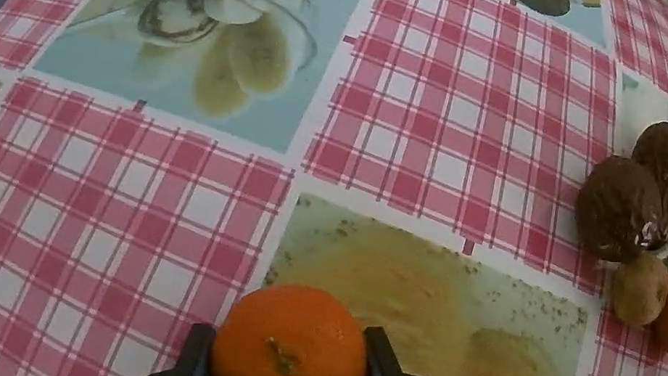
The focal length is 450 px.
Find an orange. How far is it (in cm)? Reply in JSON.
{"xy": [289, 360], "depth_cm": 9.2}
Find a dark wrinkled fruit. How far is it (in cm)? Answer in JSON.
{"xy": [619, 202], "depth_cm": 11.6}
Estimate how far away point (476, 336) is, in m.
0.127
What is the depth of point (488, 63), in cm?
16.1
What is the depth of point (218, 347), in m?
0.099
